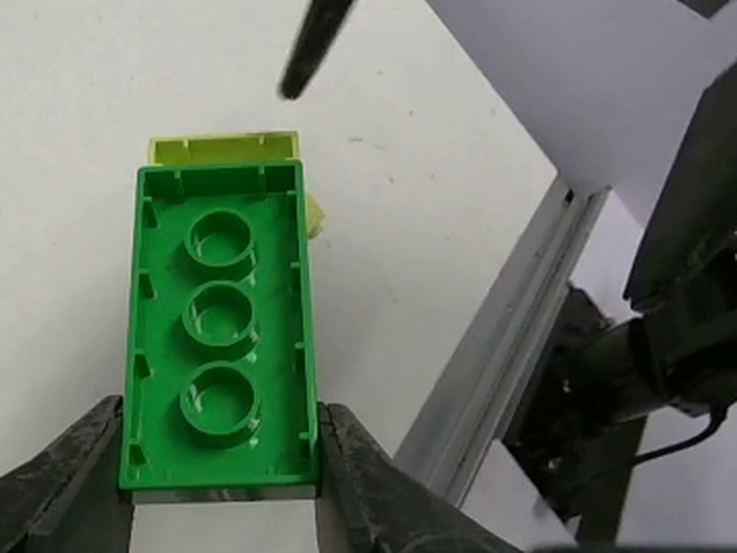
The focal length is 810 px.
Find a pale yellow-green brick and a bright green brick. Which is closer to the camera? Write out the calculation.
Pale yellow-green brick: at (226, 150), depth: about 16.7 cm
Bright green brick: at (220, 332), depth: about 14.4 cm
Comparison: 14.4 < 16.7
Closer: bright green brick
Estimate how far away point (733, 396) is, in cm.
46.3
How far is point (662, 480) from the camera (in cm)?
61.0
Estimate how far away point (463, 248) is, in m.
0.572
